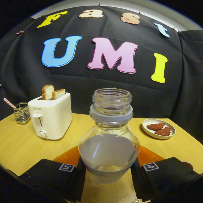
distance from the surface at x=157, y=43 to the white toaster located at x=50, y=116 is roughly 99 centimeters
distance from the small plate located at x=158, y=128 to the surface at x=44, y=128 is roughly 51 centimeters
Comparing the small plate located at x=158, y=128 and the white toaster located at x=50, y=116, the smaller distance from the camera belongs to the white toaster.
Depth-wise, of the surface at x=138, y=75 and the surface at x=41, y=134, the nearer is the surface at x=41, y=134.
